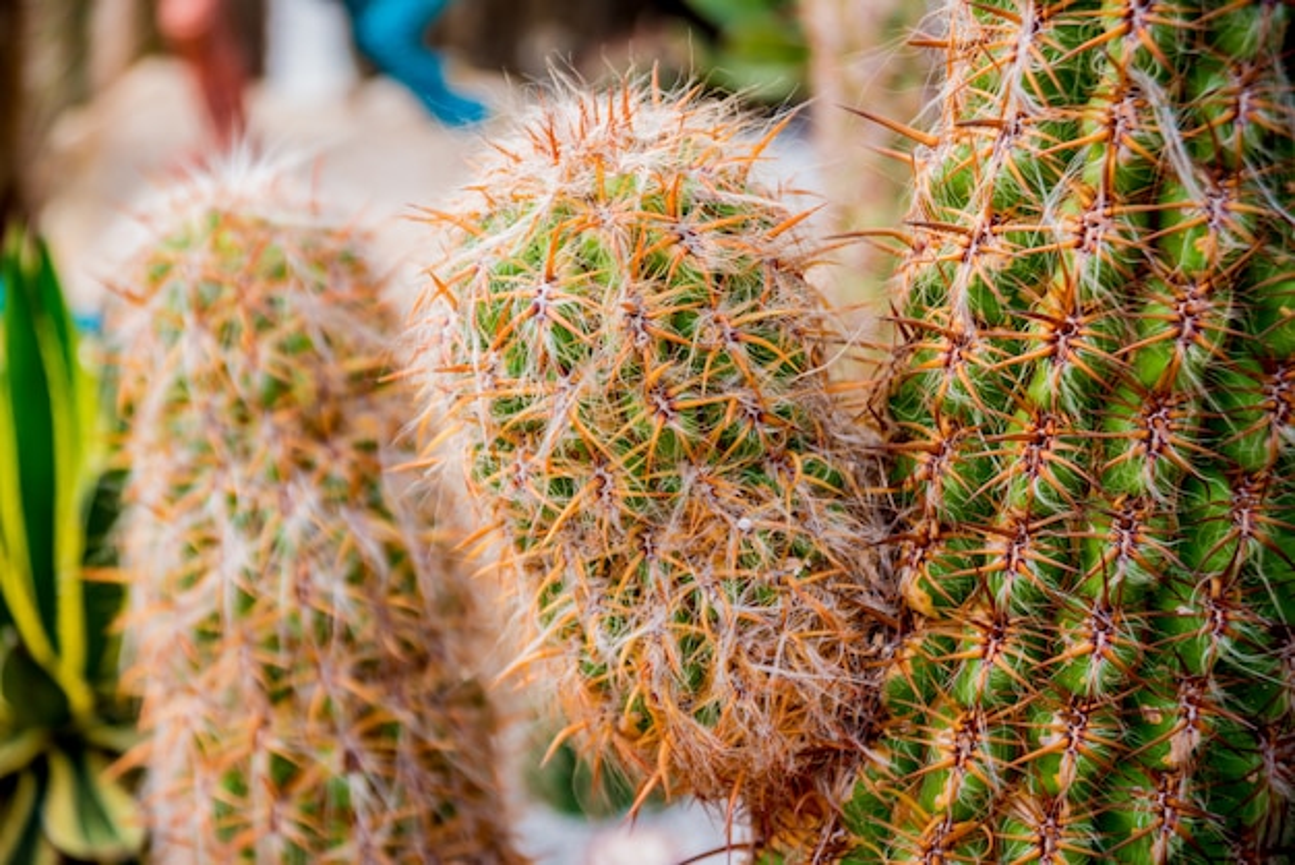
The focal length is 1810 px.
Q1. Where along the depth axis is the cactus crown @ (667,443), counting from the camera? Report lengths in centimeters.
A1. Close to 42.2 cm.

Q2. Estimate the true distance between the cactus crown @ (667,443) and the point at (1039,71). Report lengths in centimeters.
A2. Looks like 11.8 cm.

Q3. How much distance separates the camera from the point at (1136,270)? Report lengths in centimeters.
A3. Close to 39.4 cm.

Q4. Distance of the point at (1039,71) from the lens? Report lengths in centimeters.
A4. Roughly 39.6 cm from the viewpoint.

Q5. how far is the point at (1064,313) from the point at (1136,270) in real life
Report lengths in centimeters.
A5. Around 1.8 cm.

